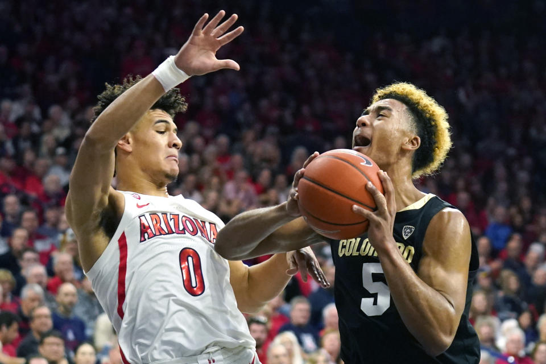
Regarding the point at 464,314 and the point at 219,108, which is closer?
the point at 464,314

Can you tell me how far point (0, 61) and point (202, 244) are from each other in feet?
29.1

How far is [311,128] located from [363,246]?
9708 millimetres

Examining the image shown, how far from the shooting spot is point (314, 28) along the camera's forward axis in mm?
15977

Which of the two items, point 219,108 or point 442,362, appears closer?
point 442,362

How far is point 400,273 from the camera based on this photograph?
8.85 ft

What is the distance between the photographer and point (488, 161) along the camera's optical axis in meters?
13.2

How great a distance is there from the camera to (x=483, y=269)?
9.92m

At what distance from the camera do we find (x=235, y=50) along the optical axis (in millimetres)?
13641

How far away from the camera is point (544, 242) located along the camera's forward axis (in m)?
10.7

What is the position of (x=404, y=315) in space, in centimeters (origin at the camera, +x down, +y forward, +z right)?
(50, 272, 49)

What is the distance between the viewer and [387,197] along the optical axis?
9.17 feet

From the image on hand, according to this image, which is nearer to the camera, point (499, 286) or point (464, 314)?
point (464, 314)

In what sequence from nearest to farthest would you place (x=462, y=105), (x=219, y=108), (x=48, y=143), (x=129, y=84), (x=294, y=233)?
(x=294, y=233) → (x=129, y=84) → (x=48, y=143) → (x=219, y=108) → (x=462, y=105)

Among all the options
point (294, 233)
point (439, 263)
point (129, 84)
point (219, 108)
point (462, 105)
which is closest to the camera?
point (439, 263)

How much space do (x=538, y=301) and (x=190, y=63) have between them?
748 centimetres

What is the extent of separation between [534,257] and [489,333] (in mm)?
2068

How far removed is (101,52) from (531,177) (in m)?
7.71

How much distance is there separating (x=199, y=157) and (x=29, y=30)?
4248mm

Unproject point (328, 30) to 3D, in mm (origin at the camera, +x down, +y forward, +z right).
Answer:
(-3314, 15984, 1217)

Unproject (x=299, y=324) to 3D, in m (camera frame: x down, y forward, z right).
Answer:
(1.52, 7.75, 0.28)

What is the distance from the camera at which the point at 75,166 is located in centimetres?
318

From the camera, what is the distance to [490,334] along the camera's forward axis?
326 inches
